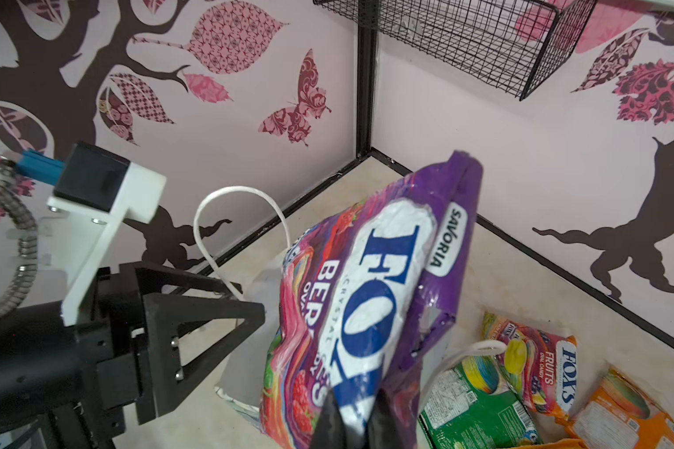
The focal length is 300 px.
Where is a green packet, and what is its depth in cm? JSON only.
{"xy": [474, 417], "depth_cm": 40.8}
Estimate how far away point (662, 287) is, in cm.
51.3
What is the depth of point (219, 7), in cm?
41.9
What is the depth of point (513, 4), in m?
0.428
